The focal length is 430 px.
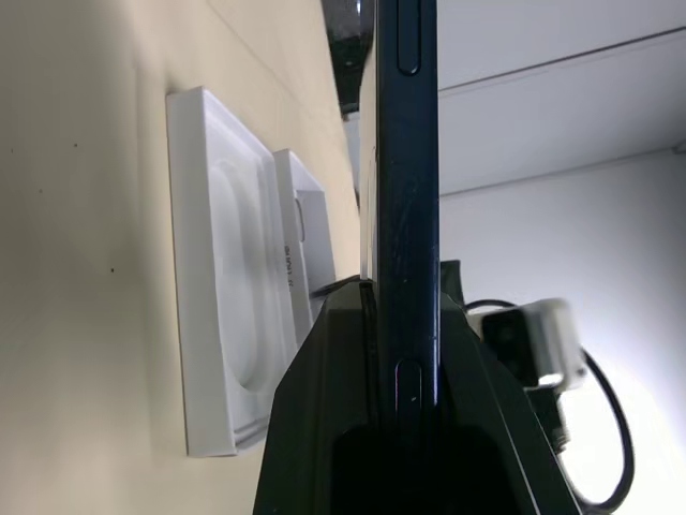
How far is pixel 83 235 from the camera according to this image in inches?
5.82

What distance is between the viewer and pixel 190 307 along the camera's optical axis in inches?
7.76

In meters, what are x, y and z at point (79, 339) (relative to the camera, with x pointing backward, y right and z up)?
(-0.138, -0.088, -0.026)

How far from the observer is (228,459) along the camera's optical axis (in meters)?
0.206

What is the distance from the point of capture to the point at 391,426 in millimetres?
61

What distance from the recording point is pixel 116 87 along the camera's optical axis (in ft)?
0.590

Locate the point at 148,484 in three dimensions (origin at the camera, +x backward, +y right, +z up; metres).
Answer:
(-0.154, -0.073, -0.083)

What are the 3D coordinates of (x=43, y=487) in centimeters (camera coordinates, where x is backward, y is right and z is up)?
(-11.7, -8.6, -6.5)

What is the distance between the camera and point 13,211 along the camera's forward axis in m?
0.124

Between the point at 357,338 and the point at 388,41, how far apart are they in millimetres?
48

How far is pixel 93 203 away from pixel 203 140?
7.5cm

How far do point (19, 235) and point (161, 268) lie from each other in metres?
0.064

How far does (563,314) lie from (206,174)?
7.88 inches

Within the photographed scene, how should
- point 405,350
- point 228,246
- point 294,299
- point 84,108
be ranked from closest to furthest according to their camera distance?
point 405,350 → point 84,108 → point 228,246 → point 294,299

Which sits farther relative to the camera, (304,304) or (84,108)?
(304,304)

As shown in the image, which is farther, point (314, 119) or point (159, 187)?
point (314, 119)

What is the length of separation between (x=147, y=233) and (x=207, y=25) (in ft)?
0.579

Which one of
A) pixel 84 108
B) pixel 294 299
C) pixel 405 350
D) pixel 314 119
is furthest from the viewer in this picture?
pixel 314 119

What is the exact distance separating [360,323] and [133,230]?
0.137 metres

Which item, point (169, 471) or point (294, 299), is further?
point (294, 299)

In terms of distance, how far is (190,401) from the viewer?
0.617 feet

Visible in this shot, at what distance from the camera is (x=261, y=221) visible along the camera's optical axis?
304 mm

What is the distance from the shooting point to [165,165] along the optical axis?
205mm
